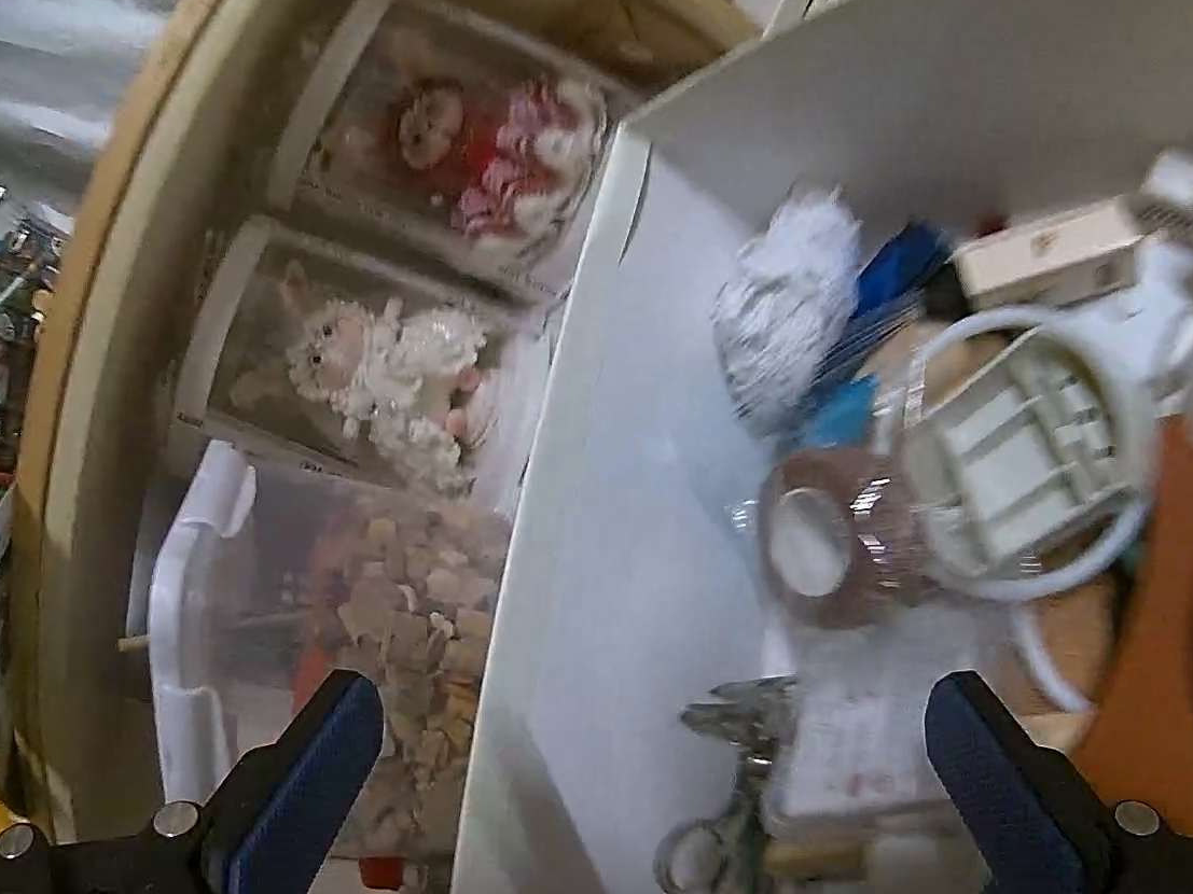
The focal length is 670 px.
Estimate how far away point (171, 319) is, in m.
0.318
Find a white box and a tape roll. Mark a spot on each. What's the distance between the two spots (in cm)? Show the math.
White box: pixel (1025, 71), depth ≈ 14.0 cm
Tape roll: pixel (840, 538), depth ≈ 16.1 cm
Gap in the image plane ≈ 14.3 cm
Depth gap = 16.1 - 14.0 = 2.1 cm
Total distance = √(gap in the image plane² + depth gap²) = √(14.3² + 2.1²) = 14.5 cm
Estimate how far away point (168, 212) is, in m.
0.235
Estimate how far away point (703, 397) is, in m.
0.224
